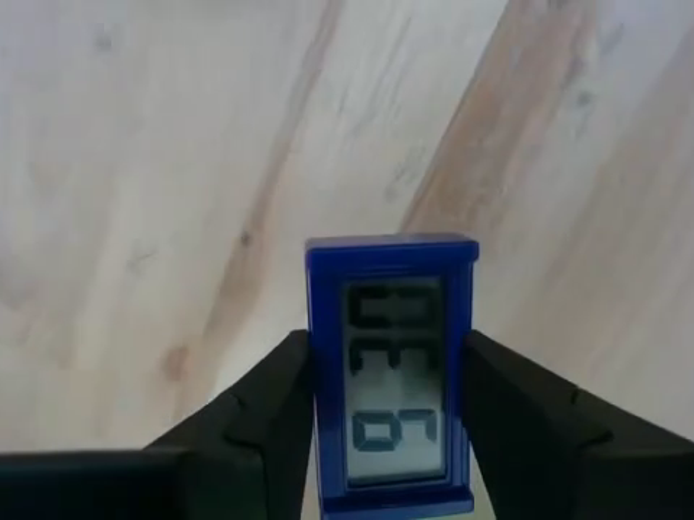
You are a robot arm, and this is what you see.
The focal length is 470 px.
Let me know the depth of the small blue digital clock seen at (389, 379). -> 4 inches
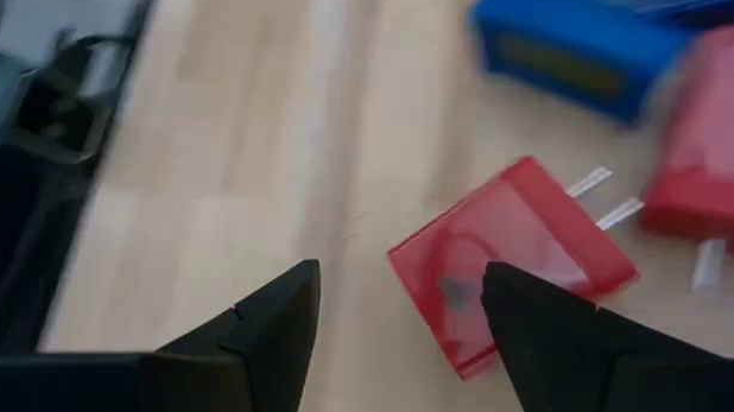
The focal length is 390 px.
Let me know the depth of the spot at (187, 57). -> 7 inches
